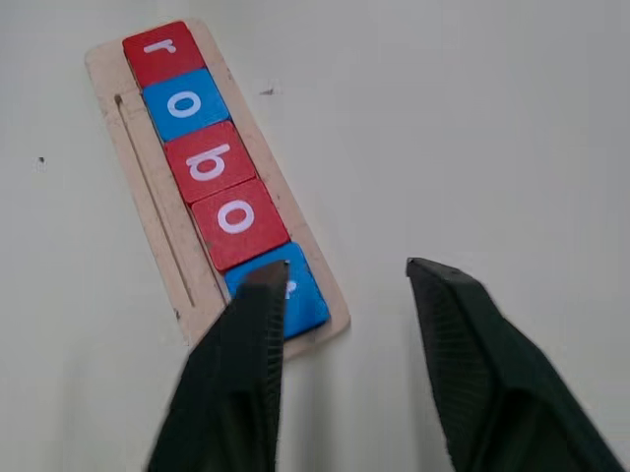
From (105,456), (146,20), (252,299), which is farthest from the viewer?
(146,20)

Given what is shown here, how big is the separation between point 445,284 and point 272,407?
0.135ft

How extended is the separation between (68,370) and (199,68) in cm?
14.9

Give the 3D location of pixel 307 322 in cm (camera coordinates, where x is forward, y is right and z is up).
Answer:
(14.7, -0.1, -3.2)

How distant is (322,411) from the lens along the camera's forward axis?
15.3 cm

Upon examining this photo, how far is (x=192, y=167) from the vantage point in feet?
0.553

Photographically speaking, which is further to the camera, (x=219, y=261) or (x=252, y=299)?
(x=219, y=261)

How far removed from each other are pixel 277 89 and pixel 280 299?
0.503 ft

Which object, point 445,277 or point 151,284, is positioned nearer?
point 445,277

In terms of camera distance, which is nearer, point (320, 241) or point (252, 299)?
point (252, 299)

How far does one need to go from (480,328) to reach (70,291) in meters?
0.169

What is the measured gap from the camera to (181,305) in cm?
16.2

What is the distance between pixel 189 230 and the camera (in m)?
0.166

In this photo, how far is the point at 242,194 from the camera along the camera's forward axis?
16.4cm

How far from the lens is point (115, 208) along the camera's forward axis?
18.0 cm

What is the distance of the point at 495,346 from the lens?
0.064m

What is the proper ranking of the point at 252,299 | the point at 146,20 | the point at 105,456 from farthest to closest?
the point at 146,20, the point at 105,456, the point at 252,299

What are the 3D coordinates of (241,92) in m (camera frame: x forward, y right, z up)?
(0.205, -0.036, 0.076)

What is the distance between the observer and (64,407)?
0.154 metres

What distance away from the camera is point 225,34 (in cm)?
21.8

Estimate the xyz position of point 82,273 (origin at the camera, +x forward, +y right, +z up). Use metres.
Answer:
(0.171, -0.101, -0.017)

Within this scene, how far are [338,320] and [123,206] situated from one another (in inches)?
4.40

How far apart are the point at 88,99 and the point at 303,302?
0.158 meters
